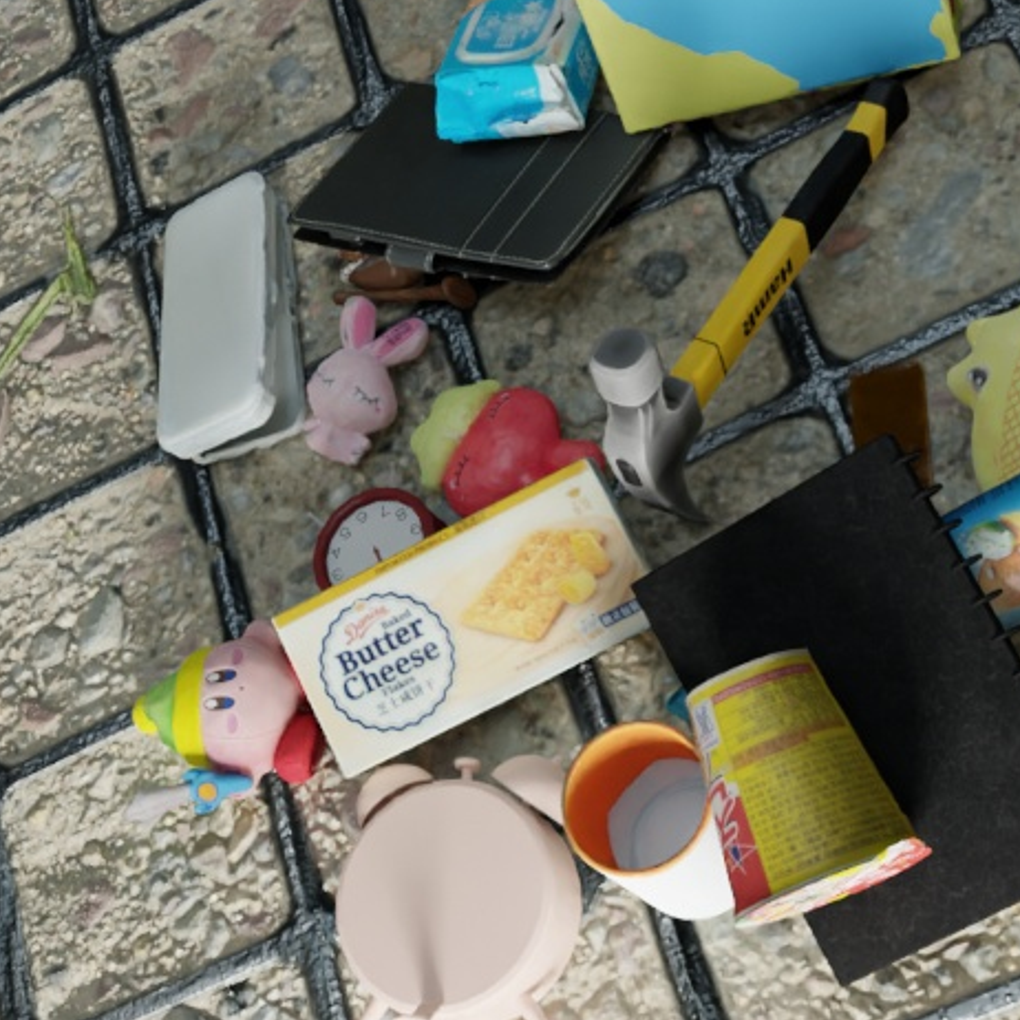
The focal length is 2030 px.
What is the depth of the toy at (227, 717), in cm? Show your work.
Opposite edges: (136, 727), (287, 656)
Actual size ≈ 10.1 cm
Apparent size = √((287 - 136)² + (727 - 656)²) = 167 px
Distance from the camera = focal length × actual size / apparent size = 2030 × 10.1 / 167 = 122.8 cm
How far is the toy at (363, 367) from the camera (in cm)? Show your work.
Opposite edges: (373, 302), (311, 450)
Actual size ≈ 10.4 cm
Apparent size = √((373 - 311)² + (450 - 302)²) = 160 px
Distance from the camera = focal length × actual size / apparent size = 2030 × 10.4 / 160 = 131.9 cm
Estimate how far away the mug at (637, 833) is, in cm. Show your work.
Opposite edges: (628, 722), (675, 919)
Actual size ≈ 10.7 cm
Apparent size = √((675 - 628)² + (919 - 722)²) = 203 px
Distance from the camera = focal length × actual size / apparent size = 2030 × 10.7 / 203 = 107.0 cm
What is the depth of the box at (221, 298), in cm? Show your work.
Opposite edges: (232, 178), (232, 457)
Actual size ≈ 18.9 cm
Apparent size = 457 - 178 = 279 px
Distance from the camera = focal length × actual size / apparent size = 2030 × 18.9 / 279 = 137.5 cm
